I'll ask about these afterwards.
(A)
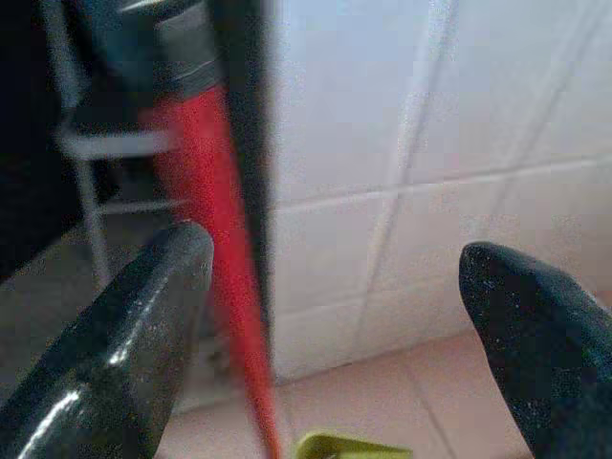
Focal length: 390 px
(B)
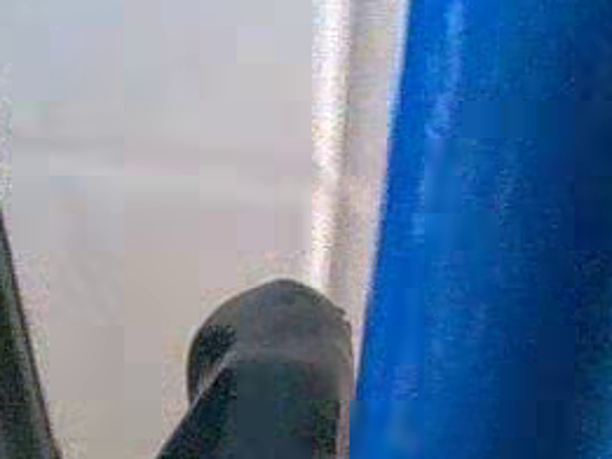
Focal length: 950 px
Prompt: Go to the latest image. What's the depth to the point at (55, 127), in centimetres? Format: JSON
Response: {"estimate_cm": 43.5}

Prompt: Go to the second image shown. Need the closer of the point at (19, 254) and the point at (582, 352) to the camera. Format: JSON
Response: {"estimate": "point at (582, 352)"}

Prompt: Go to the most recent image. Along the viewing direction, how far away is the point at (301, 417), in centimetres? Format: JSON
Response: {"estimate_cm": 6.8}

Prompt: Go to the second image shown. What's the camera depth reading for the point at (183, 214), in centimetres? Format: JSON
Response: {"estimate_cm": 45.9}

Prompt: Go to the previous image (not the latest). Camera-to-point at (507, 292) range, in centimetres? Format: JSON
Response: {"estimate_cm": 8.0}

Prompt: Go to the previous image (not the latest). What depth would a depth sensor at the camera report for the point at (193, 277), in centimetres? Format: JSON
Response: {"estimate_cm": 8.4}

